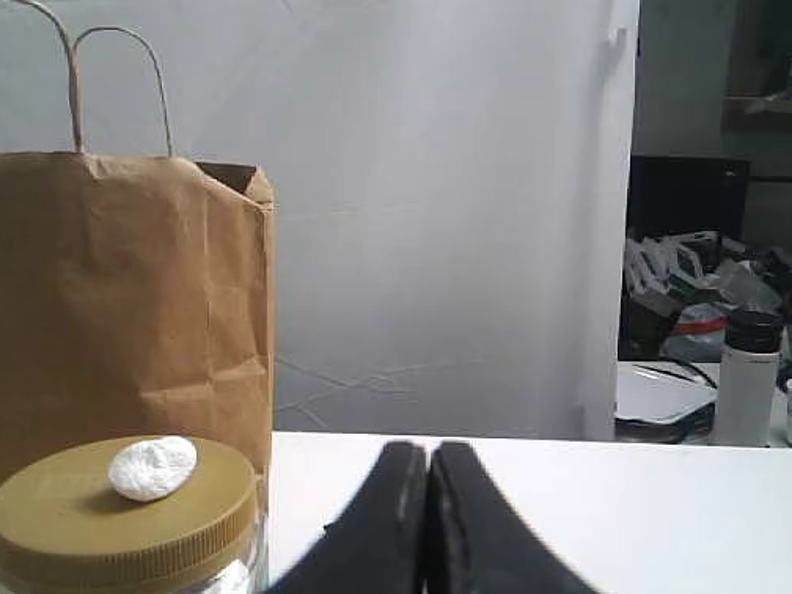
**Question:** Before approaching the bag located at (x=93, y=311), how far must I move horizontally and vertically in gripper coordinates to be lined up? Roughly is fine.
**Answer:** Left: 17 centimetres; down: 7 centimetres.

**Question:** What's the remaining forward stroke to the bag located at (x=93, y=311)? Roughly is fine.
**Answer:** 30 centimetres.

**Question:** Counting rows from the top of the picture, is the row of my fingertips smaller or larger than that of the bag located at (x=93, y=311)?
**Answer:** Larger.

